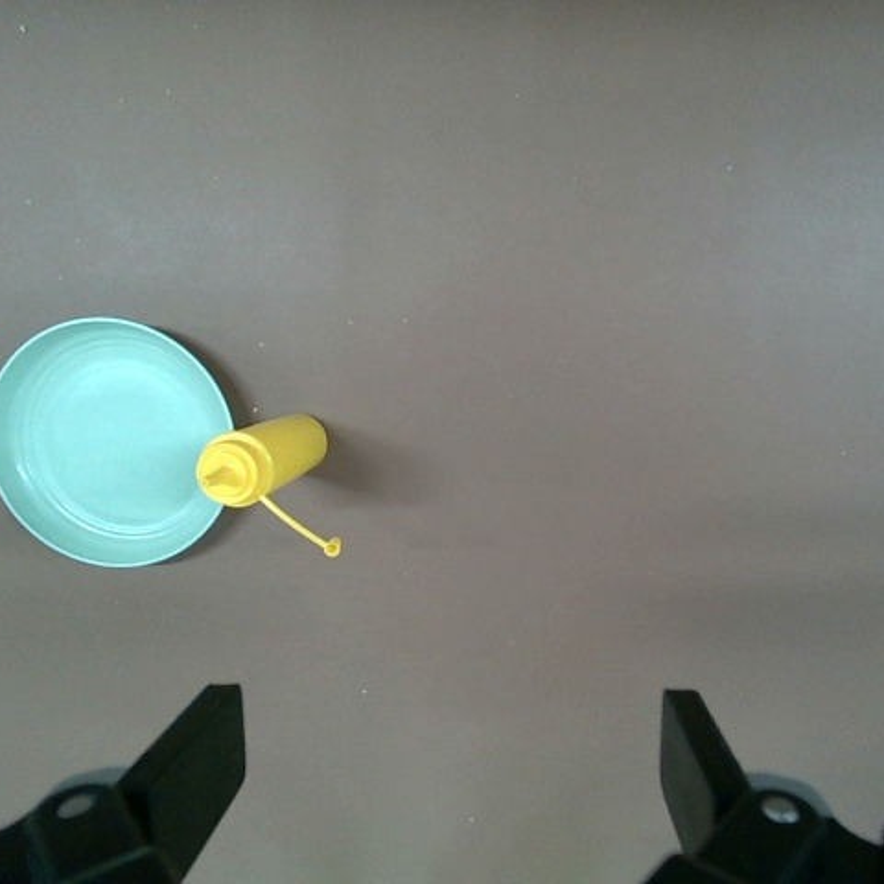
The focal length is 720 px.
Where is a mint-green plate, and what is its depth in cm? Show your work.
Position in the image: (102, 413)
Edge pixels: (87, 563), (124, 321)
Span in the image = √((124 - 87)² + (563 - 321)²) = 245 px
Real span ≈ 19.8 cm
Depth = focal length × real span / span in the image = 720 × 19.8 / 245 = 58.2 cm
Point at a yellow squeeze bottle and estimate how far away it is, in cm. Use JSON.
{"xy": [249, 461], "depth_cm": 43.3}
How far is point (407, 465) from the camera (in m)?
0.581
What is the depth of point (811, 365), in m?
0.567
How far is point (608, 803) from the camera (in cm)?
62.6
